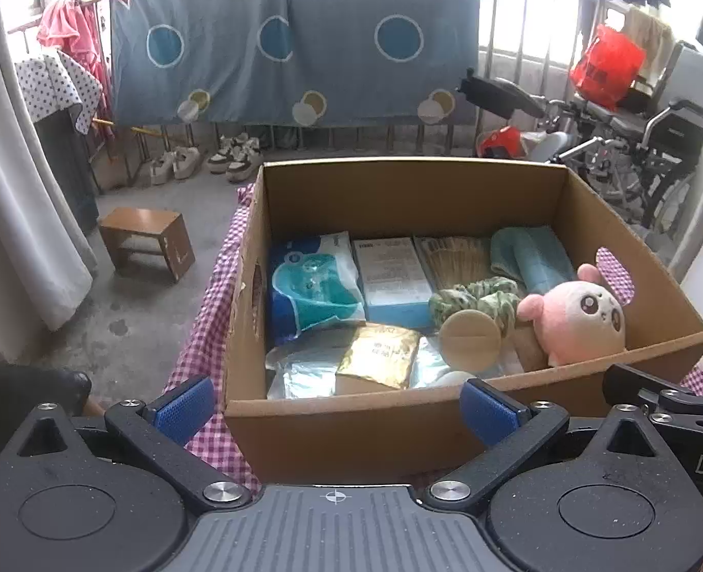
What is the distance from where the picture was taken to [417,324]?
328 millimetres

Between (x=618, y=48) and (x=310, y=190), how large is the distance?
50.69 inches

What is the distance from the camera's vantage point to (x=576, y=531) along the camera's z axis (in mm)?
45

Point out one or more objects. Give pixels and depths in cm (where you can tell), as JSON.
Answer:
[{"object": "small wooden stool", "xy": [147, 242]}, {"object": "grey concrete floor", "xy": [147, 306], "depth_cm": 99.3}, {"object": "purple-and-white checked cloth", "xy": [214, 306], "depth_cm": 33.3}]

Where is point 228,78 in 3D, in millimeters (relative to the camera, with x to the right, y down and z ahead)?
(-528, -909, 1445)

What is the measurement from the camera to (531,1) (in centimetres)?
118.7

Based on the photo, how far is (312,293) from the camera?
32.8 centimetres

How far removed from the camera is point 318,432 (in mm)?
186

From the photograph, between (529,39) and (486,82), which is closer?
(486,82)

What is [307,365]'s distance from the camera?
286 millimetres

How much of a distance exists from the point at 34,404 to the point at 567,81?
207.5cm

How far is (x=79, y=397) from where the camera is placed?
34.1cm

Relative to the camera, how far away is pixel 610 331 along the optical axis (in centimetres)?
26.7

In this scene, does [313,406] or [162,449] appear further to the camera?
[313,406]

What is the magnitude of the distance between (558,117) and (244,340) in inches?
57.29

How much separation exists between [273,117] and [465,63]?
876 mm

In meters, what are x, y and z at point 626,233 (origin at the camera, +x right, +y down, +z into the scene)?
(0.275, -0.053, 0.310)

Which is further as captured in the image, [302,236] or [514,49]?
[514,49]
